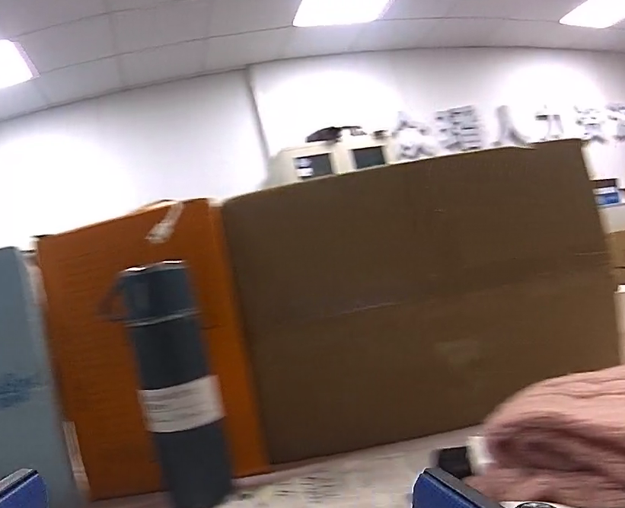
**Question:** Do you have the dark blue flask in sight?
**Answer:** yes

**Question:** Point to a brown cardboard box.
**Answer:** (x=422, y=304)

